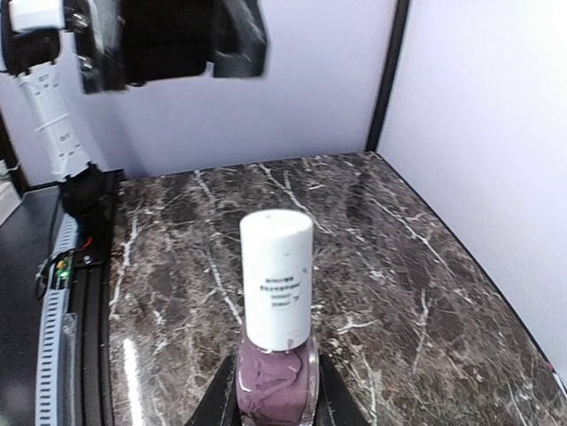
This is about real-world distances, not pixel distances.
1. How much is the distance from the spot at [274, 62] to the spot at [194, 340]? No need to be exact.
roughly 24 inches
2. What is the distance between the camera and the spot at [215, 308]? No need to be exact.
roughly 18 inches
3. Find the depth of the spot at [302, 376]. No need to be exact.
roughly 3 inches
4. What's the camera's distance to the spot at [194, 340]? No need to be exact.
roughly 16 inches
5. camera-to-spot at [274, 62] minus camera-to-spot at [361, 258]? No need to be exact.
roughly 5 inches
